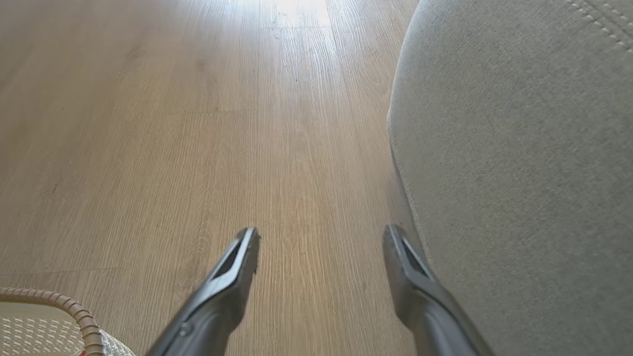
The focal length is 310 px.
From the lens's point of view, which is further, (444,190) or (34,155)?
(34,155)

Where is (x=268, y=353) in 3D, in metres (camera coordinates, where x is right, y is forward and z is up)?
(-0.054, 0.344, -0.199)

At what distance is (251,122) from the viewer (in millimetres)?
567

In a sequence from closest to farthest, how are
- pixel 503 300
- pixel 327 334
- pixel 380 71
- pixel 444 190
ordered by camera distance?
pixel 503 300 < pixel 444 190 < pixel 327 334 < pixel 380 71

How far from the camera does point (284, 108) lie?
0.59 m

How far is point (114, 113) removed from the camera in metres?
0.59

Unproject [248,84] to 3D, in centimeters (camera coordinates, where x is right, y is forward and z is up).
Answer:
(-13.7, 63.3, 19.0)

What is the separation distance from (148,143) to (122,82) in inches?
8.25

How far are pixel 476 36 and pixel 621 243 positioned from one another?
0.15 m

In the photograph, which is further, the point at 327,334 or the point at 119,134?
the point at 119,134

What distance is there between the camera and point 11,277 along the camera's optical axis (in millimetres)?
401

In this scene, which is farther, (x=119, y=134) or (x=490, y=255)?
(x=119, y=134)

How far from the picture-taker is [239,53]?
69.9cm

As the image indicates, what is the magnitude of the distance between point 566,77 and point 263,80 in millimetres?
565

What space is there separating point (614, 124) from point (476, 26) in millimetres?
115

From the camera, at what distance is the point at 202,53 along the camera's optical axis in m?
0.70

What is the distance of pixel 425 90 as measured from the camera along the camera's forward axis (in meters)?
0.27

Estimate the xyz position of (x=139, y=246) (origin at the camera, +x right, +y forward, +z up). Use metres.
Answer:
(-0.245, 0.425, -0.096)

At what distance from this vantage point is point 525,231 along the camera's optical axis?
0.17 metres

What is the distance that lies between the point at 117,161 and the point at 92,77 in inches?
10.89

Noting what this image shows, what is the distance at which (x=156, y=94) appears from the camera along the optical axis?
62.1 cm

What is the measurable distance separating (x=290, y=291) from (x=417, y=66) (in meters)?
0.29

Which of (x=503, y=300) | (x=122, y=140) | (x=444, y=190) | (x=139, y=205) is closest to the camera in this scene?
(x=503, y=300)
